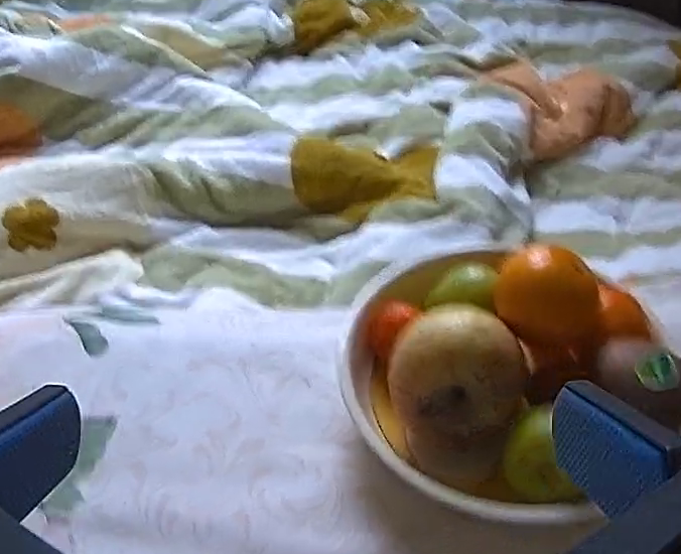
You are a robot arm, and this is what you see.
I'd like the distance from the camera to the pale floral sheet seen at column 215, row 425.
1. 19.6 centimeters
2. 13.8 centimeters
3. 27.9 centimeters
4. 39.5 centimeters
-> 4
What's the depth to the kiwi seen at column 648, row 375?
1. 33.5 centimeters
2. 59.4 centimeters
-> 1
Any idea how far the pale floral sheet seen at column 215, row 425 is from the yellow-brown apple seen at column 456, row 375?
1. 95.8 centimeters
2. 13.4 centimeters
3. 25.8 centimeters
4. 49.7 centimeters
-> 2
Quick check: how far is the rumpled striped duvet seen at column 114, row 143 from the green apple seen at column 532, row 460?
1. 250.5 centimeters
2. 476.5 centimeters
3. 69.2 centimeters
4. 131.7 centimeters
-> 3
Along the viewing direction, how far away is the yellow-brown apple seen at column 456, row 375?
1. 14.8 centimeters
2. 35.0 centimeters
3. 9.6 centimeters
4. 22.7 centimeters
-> 2
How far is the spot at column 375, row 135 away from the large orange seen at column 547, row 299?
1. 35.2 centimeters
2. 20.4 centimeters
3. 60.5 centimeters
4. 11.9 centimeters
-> 3
